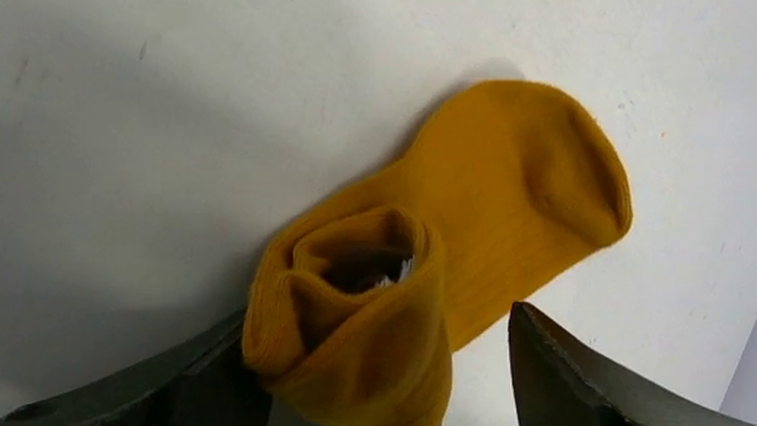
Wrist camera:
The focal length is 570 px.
[request] Fingertips to the mustard sock @ <508, 188>: how far? No need to be exact.
[reply] Approximately 7 cm
